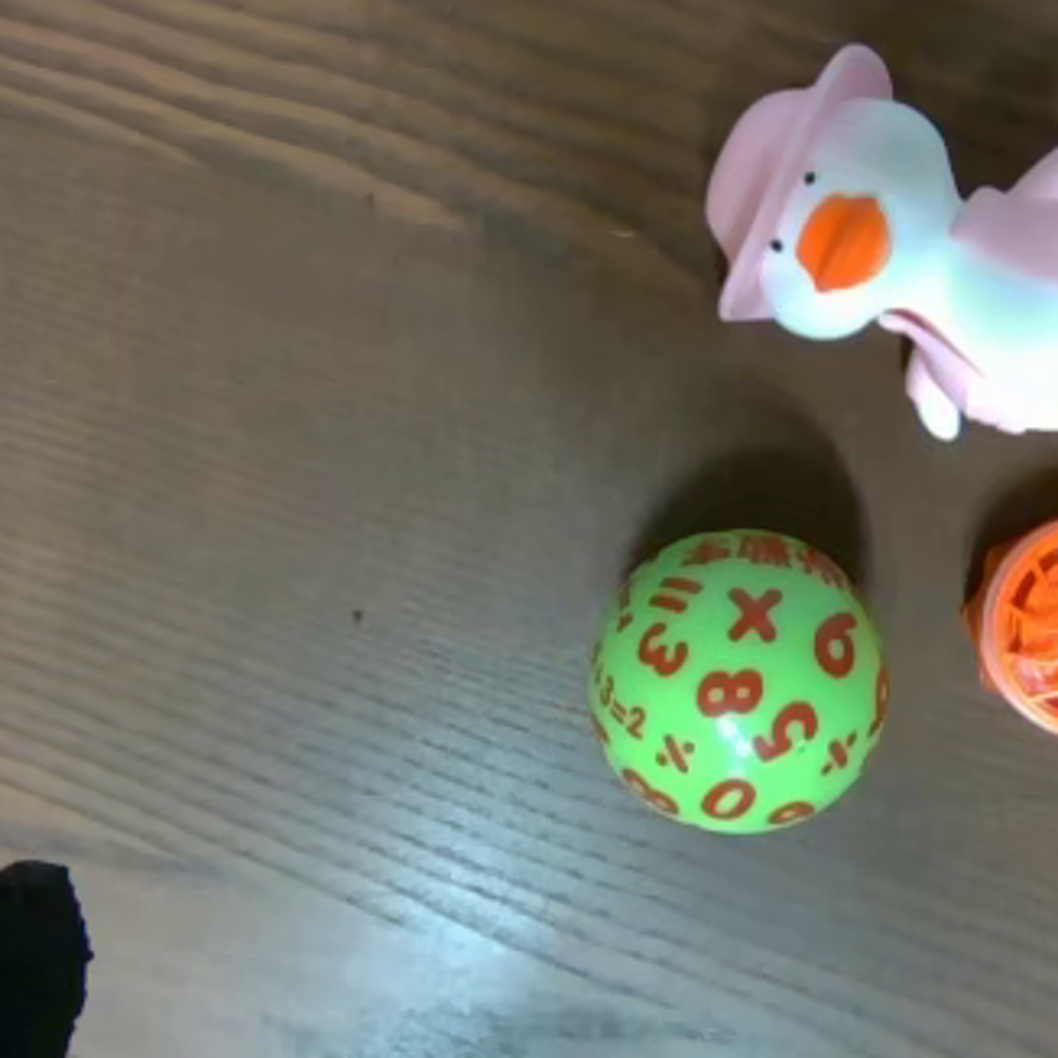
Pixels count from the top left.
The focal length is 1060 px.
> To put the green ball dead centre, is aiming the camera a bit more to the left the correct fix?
no
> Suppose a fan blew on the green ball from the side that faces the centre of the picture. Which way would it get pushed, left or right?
right
